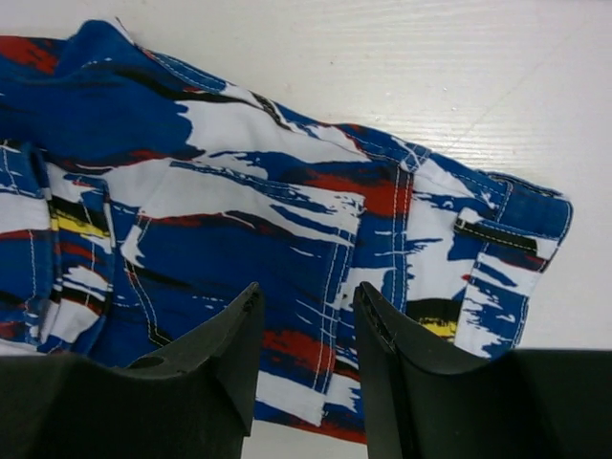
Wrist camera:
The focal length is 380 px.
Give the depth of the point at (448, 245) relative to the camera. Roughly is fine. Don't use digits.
Twenty-three centimetres.
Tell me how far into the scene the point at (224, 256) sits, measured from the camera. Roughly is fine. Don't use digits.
Twenty-five centimetres.
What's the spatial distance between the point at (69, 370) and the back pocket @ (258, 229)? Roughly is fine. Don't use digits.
Twenty centimetres.
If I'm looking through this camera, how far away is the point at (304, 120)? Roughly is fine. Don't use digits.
Twenty-four centimetres.
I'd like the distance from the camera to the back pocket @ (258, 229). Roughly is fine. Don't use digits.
Twenty-four centimetres.
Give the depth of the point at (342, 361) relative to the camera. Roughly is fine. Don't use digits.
Twenty-four centimetres.
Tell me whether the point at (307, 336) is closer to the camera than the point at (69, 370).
Nope.
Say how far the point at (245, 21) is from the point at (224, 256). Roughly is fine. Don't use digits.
Fifteen centimetres.
